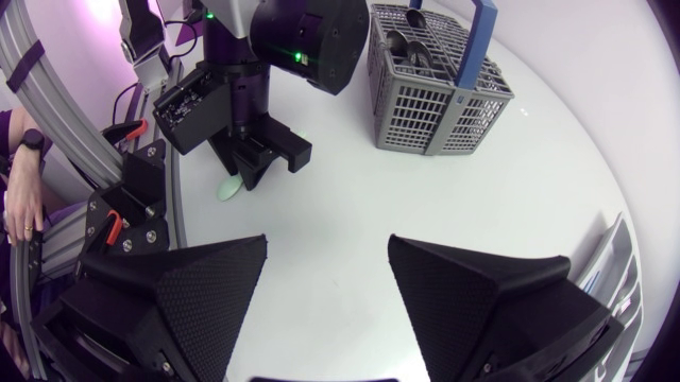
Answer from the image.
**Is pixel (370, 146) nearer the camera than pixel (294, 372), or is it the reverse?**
pixel (294, 372)

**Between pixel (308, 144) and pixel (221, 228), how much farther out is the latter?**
0.058 meters

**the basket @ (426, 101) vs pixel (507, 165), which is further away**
pixel (507, 165)

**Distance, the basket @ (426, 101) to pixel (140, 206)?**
0.321 meters

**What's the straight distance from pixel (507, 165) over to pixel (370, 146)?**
0.217 meters

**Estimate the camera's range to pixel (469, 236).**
0.243 meters

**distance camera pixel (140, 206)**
0.200 meters

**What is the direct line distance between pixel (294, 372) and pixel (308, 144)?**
0.215 meters

